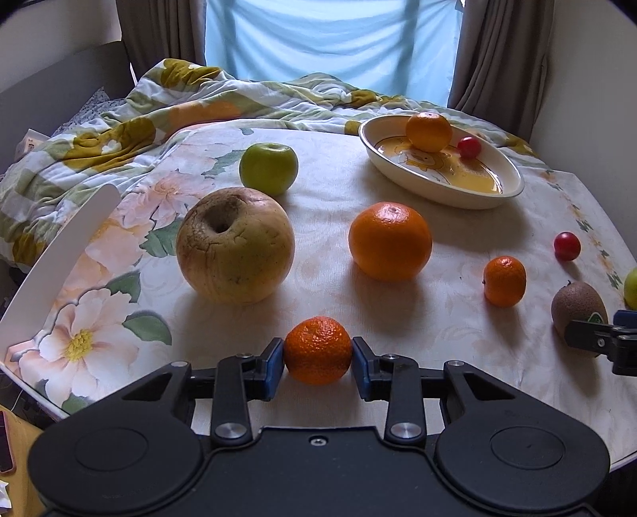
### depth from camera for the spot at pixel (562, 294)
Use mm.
168mm.

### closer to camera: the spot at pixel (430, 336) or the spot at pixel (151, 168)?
The spot at pixel (430, 336).

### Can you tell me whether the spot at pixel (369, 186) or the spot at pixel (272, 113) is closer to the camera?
The spot at pixel (369, 186).

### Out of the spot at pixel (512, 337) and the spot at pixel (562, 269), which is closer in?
The spot at pixel (512, 337).

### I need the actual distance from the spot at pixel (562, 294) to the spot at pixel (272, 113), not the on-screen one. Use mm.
906mm.

